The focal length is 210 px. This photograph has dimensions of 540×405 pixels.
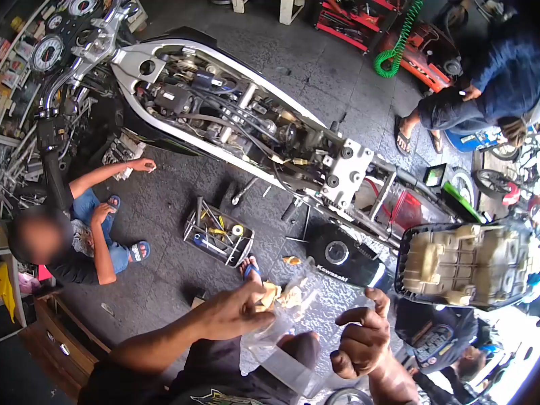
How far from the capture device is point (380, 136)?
112.8 cm

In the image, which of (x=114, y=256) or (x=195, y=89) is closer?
(x=195, y=89)

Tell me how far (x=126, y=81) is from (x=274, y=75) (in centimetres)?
102.6

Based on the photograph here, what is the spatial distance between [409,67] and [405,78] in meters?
0.177

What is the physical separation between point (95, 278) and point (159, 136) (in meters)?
0.694

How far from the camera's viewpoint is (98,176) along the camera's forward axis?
0.842 meters

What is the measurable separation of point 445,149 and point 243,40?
5.680 ft

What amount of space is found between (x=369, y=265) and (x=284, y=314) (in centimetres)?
55.1

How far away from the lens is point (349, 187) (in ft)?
1.570

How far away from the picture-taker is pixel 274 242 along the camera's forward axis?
1113 millimetres

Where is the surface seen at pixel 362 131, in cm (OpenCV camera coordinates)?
(57.3, -43.3, 114.1)

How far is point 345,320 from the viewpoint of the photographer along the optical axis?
229mm

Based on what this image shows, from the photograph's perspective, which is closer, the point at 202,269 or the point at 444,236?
the point at 444,236

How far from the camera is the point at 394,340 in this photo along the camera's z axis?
43.55 inches

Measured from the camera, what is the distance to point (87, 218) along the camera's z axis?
748 mm

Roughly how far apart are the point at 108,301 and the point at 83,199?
0.839 m

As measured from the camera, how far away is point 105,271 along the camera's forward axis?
620mm

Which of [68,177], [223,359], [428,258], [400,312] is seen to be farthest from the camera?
[68,177]

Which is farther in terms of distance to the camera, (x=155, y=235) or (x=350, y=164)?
(x=155, y=235)

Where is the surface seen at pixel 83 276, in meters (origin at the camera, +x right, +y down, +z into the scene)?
(-0.766, 0.312, 0.554)

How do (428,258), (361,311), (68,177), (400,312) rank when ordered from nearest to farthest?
1. (361,311)
2. (428,258)
3. (400,312)
4. (68,177)

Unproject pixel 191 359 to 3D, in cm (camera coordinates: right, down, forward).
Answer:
(-21.9, 45.4, 44.0)

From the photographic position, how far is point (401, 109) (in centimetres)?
116.9
